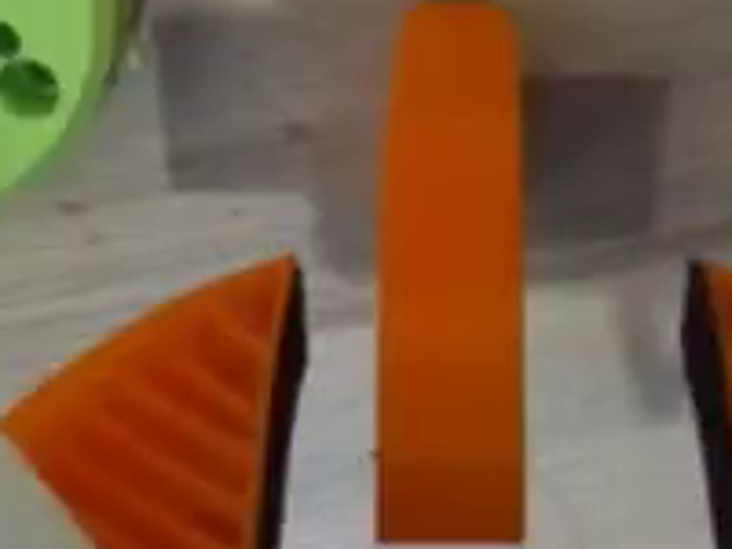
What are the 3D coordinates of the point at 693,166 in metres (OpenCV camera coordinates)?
(0.059, -0.020, 0.237)

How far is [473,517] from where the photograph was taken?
0.168 metres

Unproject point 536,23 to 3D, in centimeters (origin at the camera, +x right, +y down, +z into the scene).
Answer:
(2.9, -4.3, 22.5)

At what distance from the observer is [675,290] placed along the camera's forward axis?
25.2 cm

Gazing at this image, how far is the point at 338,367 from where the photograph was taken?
267 millimetres

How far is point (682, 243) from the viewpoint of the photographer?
0.246m

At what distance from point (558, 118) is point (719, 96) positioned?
28 mm

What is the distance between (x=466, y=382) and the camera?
17.1cm

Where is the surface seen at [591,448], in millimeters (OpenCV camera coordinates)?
(47, 36, 274)

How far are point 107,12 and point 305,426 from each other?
10.0 cm

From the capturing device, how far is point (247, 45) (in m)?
0.231

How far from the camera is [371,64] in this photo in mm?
231

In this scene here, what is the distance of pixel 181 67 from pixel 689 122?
3.51 inches

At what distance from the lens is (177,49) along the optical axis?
0.233 m

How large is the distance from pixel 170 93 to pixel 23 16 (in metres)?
0.034

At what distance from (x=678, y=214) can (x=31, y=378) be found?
0.132 meters

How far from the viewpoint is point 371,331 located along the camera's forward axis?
26.2 cm
